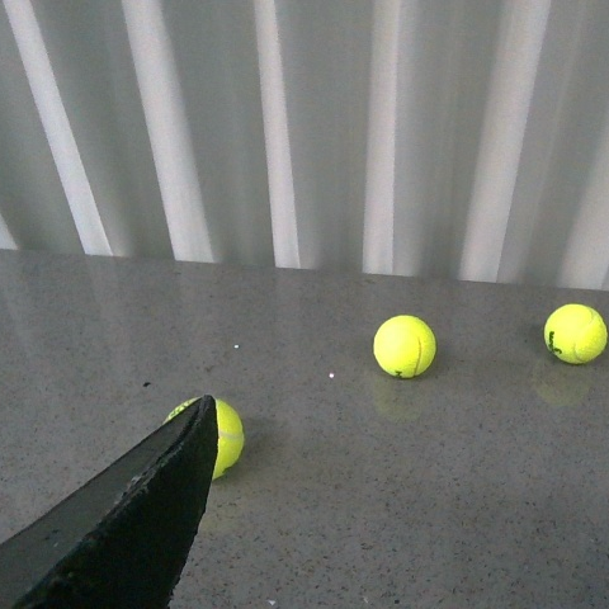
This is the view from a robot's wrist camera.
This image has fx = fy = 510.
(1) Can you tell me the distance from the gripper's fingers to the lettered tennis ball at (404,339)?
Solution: about 43 cm
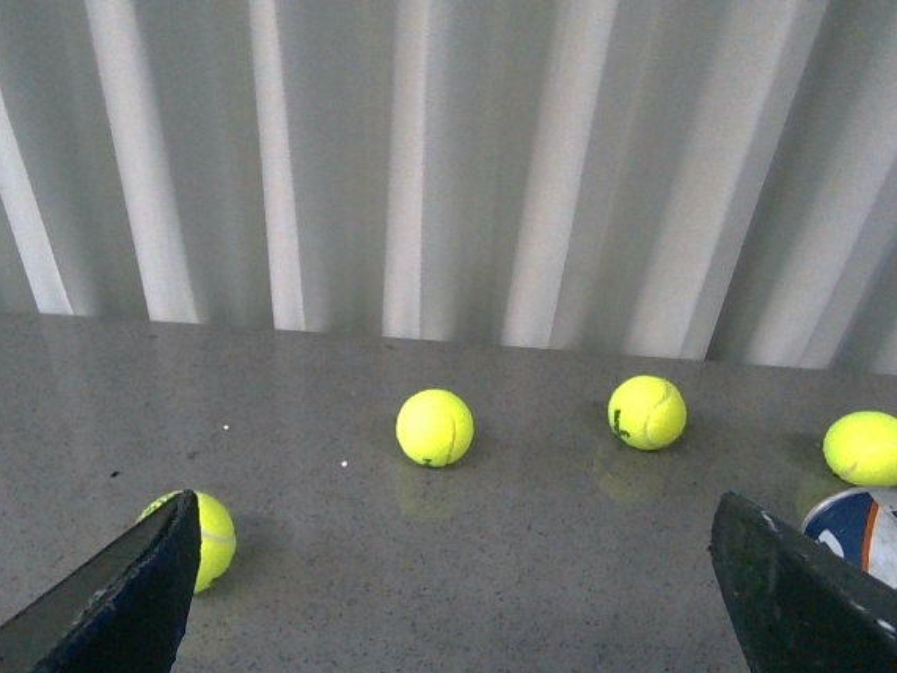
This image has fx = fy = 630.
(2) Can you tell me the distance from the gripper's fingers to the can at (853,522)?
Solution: about 36 cm
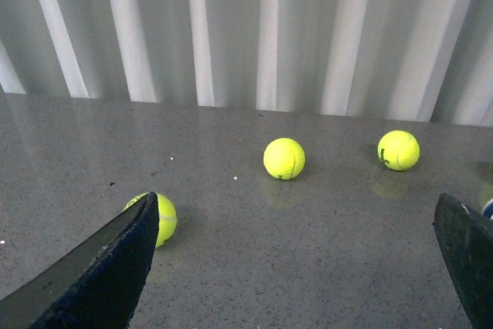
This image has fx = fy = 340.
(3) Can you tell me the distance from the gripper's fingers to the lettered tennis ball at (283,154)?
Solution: about 43 cm
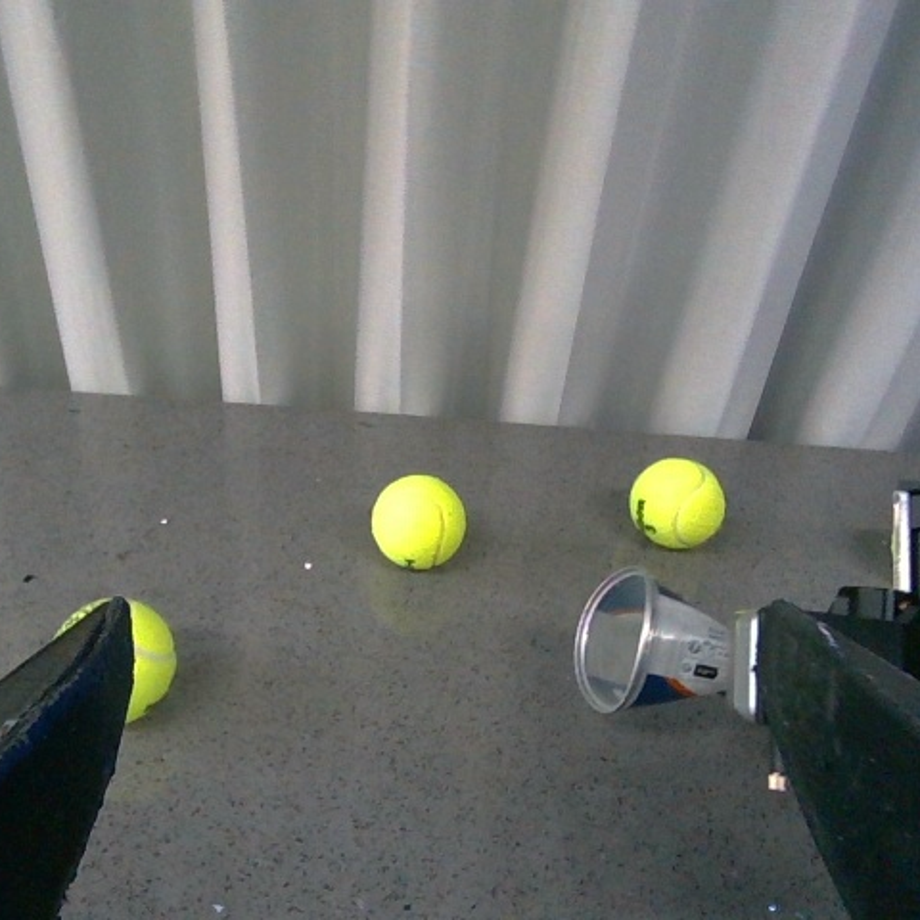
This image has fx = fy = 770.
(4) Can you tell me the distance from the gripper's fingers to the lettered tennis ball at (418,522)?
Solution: about 43 cm
